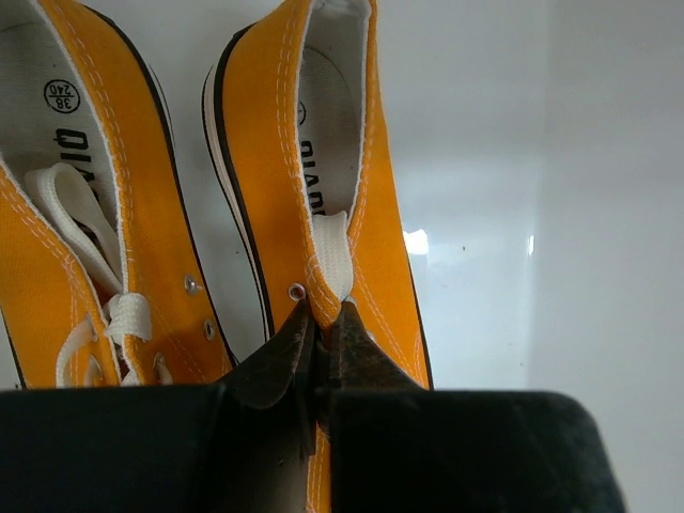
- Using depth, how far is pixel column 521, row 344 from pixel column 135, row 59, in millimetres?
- I get 237 millimetres.
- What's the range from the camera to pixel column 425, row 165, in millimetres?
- 204 millimetres, roughly.
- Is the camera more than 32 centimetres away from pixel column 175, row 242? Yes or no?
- No
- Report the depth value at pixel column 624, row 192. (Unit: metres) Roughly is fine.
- Close to 0.18 metres.
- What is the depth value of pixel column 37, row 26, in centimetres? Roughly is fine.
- Around 13 centimetres.
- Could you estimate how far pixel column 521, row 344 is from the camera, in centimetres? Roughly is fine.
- Somewhere near 25 centimetres.
